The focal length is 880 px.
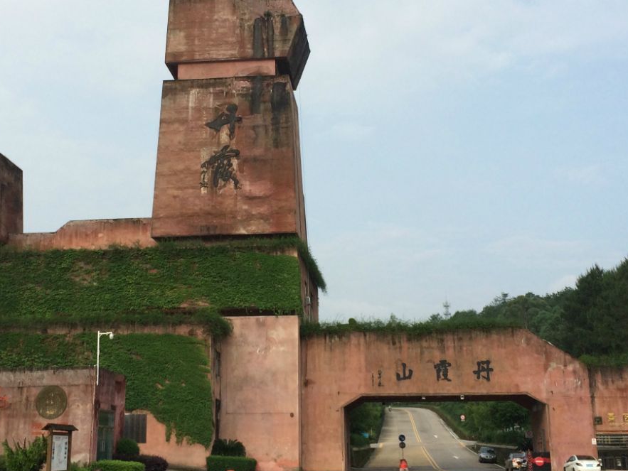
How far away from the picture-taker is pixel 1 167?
178ft

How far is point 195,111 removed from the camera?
51.2m

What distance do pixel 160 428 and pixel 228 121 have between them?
18.4 m

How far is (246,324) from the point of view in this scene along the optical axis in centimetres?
4684

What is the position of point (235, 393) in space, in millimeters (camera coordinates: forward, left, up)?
(45763, 4090, -8198)

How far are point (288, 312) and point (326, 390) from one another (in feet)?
15.0

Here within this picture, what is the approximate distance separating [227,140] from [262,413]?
15.8m

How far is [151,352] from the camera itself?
4312 centimetres

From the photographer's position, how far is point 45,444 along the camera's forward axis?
99.3 feet

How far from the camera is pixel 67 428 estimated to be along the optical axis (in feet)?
97.7

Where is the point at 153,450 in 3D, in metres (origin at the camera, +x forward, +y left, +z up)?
(41.60, 7.58, -10.11)

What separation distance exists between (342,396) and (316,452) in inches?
127

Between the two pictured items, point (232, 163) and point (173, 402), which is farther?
point (232, 163)

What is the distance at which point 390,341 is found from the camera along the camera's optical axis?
47.0 m

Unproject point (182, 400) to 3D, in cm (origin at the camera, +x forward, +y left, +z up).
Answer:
(4197, 630, -785)

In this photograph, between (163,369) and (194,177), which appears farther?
(194,177)

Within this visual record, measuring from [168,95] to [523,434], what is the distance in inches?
1832

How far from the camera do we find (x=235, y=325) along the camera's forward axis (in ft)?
154

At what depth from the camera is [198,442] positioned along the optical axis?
41.6 m

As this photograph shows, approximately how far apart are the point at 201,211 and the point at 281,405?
12.2 metres
